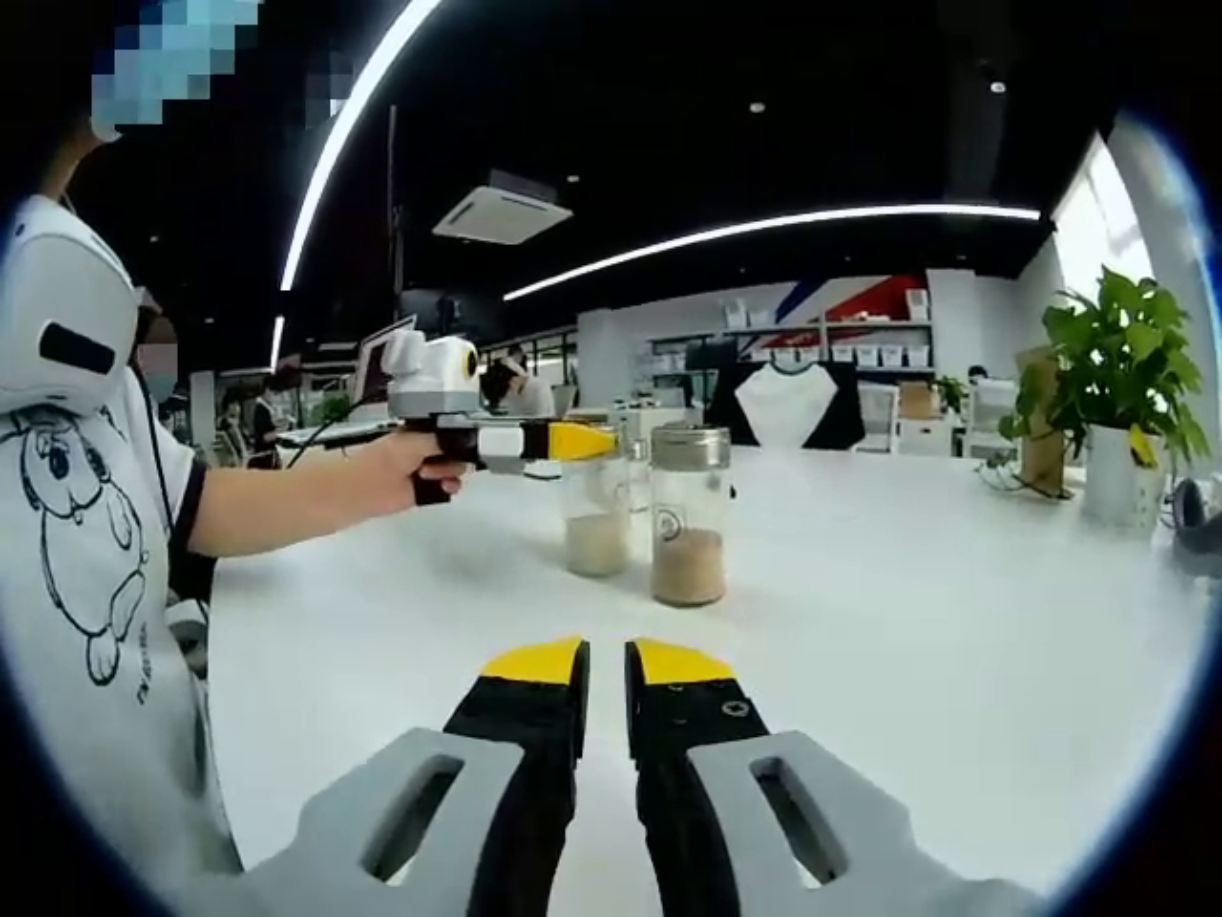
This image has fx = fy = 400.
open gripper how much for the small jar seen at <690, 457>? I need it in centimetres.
4.8

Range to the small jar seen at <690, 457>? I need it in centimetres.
25.0

